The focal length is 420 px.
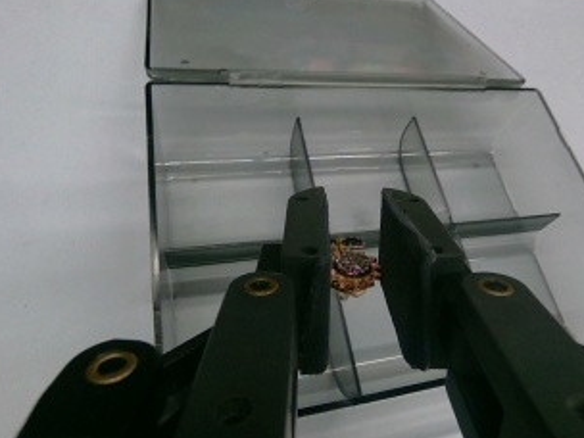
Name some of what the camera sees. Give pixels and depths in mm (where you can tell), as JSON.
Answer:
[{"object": "trinket", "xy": [354, 267]}, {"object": "open box", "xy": [206, 183], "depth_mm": 196}]

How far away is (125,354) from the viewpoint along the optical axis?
65 mm

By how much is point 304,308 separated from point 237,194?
121mm

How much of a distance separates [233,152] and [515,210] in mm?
152

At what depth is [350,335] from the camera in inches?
6.89

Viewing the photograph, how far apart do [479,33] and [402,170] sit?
0.145 m

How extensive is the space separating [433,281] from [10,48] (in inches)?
9.19

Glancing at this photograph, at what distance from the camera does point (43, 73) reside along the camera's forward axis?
0.690ft

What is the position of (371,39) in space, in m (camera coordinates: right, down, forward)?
(0.045, -0.101, 0.230)

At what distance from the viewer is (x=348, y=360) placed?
0.153 meters

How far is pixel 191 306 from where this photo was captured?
0.170 m

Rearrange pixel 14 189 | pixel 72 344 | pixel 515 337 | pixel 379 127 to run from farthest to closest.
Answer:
pixel 379 127
pixel 14 189
pixel 72 344
pixel 515 337

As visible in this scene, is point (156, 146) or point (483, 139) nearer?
point (156, 146)

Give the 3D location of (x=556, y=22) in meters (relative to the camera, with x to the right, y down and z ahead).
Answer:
(0.204, -0.153, 0.305)

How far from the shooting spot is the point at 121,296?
169mm

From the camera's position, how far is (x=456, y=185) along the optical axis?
8.63 inches

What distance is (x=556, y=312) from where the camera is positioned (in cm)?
19.2

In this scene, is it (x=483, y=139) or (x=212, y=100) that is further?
(x=483, y=139)
